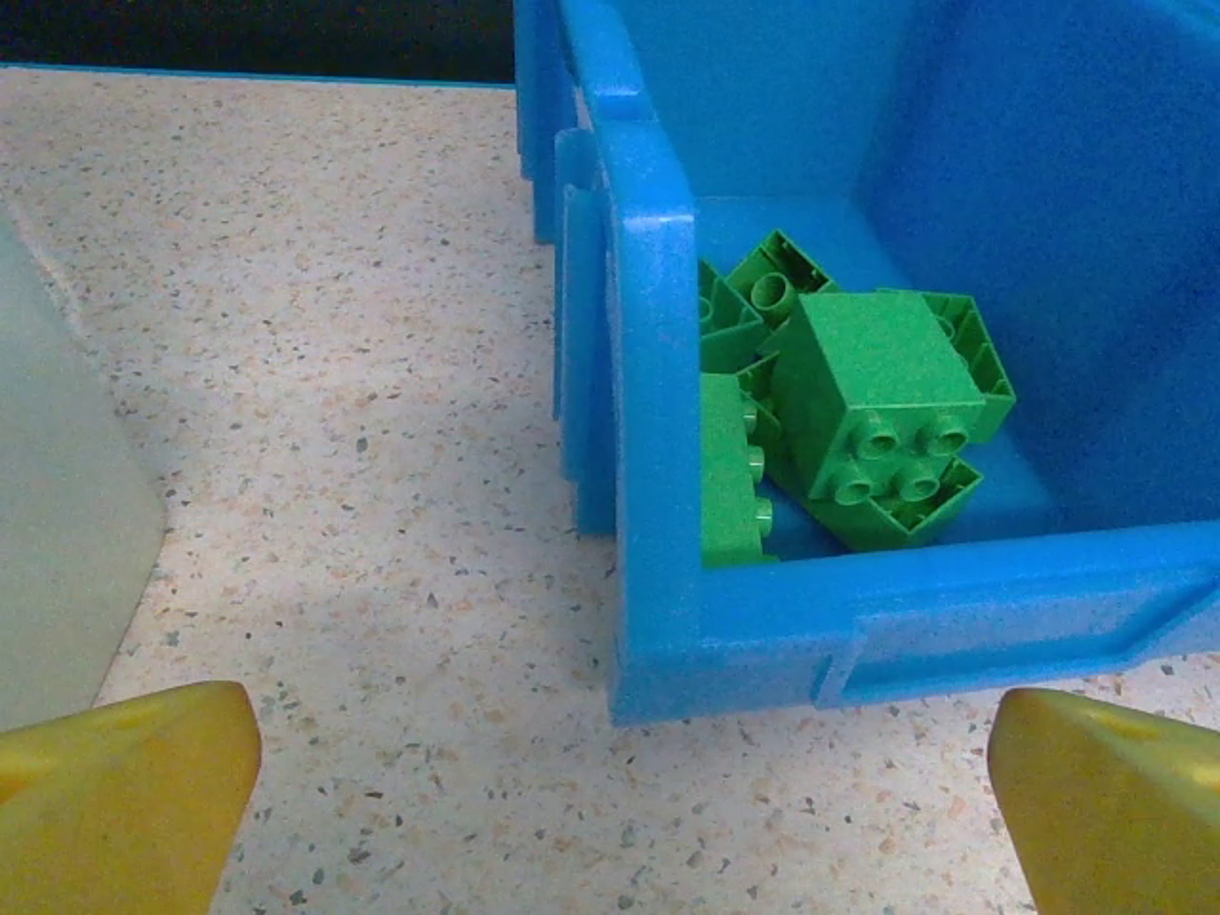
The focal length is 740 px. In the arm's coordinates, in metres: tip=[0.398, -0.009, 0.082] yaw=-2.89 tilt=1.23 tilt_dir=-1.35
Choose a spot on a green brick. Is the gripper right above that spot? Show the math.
Green brick: pixel (879, 405)
Where the gripper would land: (590, 877)
Gap right in the picture ~ 0.055 m
Gap up in the picture ~ 0.076 m
Picture right, in the arm's axes = (cos(yaw), sin(yaw)) = (cos(-2.89), sin(-2.89)) = (-0.969, -0.249)
Picture up, in the arm's axes = (-sin(yaw), cos(yaw)) = (0.249, -0.969)
Move = gap right * picture right + gap up * picture up = 0.055 * (-0.969, -0.249) + 0.076 * (0.249, -0.969) = (-0.034, -0.087) m
Goal = tip + move = (0.398, -0.009) + (-0.034, -0.087) = (0.364, -0.096) m
Length of the move = sqrt((-0.034)**2 + (-0.087)**2) = 0.093 m
Lined up (within 0.02 m)? 0.093 >= 0.02, so no
